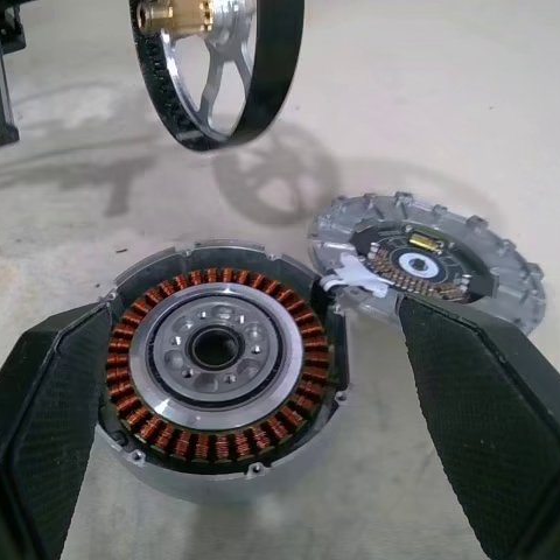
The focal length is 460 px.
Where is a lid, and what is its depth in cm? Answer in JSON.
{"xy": [426, 265], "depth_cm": 15.7}
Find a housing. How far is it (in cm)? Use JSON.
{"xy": [217, 350], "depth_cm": 13.4}
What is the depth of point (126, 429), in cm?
12.1
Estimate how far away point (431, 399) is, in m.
0.09
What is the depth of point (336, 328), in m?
0.14
